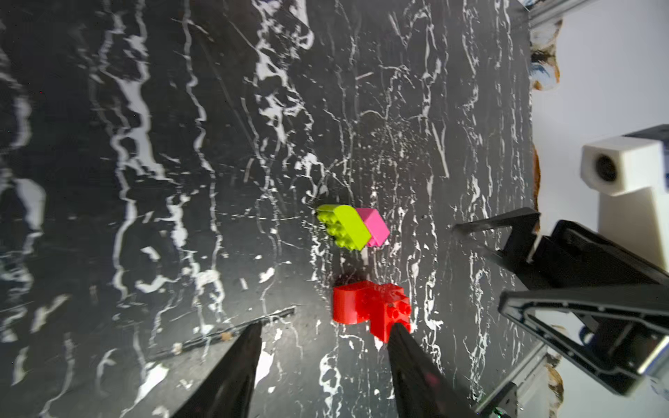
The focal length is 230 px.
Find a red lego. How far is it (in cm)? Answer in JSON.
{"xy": [366, 301], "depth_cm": 23.2}
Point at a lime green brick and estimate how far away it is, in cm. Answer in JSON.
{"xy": [340, 216], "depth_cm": 20.9}
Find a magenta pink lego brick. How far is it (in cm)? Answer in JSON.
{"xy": [373, 219], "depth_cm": 22.8}
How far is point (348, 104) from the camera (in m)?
0.251
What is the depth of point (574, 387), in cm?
55.7
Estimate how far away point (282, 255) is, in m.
0.212
